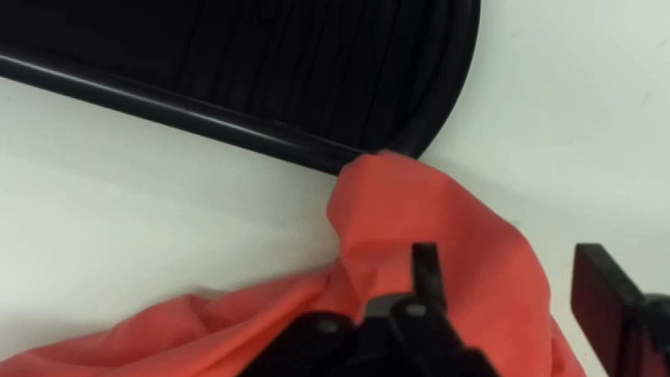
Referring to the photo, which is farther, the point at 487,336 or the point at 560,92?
the point at 560,92

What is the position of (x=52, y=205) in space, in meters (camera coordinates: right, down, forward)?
(-0.128, 0.008, 0.287)

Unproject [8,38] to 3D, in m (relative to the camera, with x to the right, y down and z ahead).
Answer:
(-0.147, -0.068, 0.290)

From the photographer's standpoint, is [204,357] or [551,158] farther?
[551,158]

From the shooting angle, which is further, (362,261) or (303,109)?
(303,109)

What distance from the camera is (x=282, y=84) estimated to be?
300 mm

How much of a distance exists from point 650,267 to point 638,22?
142mm

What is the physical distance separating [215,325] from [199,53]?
131 mm

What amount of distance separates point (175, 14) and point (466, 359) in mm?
252

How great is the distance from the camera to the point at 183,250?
292mm

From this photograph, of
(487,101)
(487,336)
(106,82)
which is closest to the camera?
(487,336)

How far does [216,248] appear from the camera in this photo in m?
0.294

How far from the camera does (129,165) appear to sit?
0.961ft

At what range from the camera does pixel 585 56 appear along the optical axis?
32.7 centimetres

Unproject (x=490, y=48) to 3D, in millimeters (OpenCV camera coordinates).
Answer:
(85, -77, 320)

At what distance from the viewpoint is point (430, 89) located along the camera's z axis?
0.926 feet

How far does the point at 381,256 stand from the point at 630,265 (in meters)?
0.169

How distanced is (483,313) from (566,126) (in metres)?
0.150

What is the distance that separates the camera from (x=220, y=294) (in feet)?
0.957

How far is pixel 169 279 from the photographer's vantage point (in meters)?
0.290

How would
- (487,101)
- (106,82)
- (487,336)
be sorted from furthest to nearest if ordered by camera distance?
(487,101) → (106,82) → (487,336)

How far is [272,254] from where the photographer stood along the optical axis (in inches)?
11.67

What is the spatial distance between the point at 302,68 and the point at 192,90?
5.4 cm
